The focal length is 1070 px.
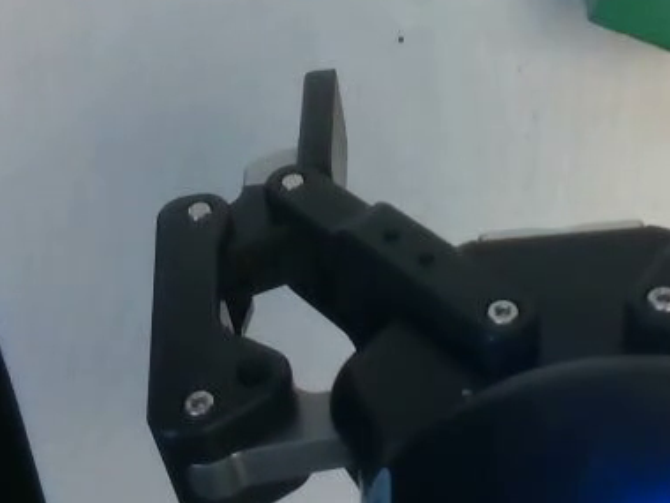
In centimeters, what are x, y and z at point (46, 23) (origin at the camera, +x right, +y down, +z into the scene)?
(-10.3, -8.2, 38.8)

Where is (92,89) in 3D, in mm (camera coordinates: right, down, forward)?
(-90, -60, 402)

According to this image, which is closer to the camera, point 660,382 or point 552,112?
point 660,382

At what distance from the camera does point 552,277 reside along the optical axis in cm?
14.9

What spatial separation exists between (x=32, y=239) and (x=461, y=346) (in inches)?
13.47

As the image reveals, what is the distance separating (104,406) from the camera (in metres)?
0.505

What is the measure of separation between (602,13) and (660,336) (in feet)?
0.656

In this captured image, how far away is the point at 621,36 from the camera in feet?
1.194

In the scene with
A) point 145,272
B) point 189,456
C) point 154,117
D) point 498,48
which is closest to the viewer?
point 189,456

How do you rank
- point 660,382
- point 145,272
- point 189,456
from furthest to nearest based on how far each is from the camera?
1. point 145,272
2. point 189,456
3. point 660,382

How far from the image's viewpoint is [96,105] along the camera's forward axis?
0.406 metres

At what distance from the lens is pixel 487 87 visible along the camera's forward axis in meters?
0.382

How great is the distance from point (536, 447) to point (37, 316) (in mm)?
392

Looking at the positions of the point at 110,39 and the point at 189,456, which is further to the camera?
the point at 110,39

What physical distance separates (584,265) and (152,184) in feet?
0.972

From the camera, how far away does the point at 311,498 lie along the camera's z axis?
527 mm

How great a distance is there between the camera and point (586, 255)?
0.153 m

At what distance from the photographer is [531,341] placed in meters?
0.134

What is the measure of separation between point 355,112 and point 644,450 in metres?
0.295

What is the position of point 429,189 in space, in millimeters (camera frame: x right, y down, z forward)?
(36, -24, 411)

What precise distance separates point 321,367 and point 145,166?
12.0cm

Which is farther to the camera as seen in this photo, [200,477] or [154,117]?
[154,117]

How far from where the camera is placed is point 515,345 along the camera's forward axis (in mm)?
133
